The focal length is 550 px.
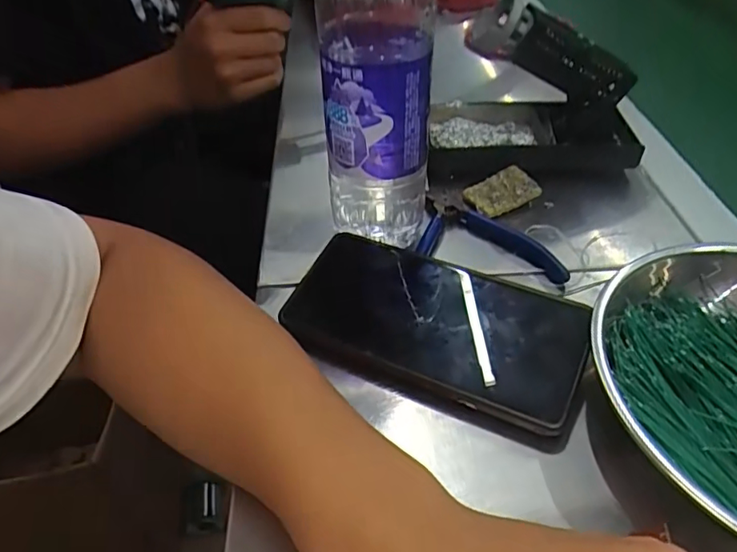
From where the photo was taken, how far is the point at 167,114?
682 millimetres

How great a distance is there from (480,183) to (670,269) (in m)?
0.15

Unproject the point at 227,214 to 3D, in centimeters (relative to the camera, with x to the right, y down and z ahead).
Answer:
(-21.6, -9.4, 84.2)

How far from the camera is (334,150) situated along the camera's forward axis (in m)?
0.33

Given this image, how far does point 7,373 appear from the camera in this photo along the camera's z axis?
248 mm

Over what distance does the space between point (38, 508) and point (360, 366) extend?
0.70 meters

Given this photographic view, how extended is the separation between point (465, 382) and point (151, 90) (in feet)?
1.82

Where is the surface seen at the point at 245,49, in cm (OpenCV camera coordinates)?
(-11.8, -21.8, 52.9)

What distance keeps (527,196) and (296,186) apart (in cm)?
37.8

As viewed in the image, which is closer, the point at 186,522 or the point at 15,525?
the point at 15,525

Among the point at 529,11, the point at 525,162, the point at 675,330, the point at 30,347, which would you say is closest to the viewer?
the point at 30,347

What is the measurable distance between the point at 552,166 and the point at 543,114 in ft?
0.20

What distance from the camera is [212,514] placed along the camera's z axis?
0.95 m

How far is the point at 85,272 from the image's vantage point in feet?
0.89

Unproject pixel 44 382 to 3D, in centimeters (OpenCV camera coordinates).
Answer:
(-15.7, 5.1, 26.7)

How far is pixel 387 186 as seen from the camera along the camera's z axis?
0.33 m

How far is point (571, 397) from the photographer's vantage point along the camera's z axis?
0.877ft

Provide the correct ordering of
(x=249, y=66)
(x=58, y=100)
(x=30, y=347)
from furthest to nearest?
(x=58, y=100) > (x=249, y=66) > (x=30, y=347)

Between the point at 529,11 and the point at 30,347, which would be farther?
the point at 529,11

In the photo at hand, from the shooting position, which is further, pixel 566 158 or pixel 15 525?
pixel 15 525

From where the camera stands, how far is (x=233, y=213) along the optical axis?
835 mm

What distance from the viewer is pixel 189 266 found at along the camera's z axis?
0.31 metres

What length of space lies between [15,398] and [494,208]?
12.27 inches
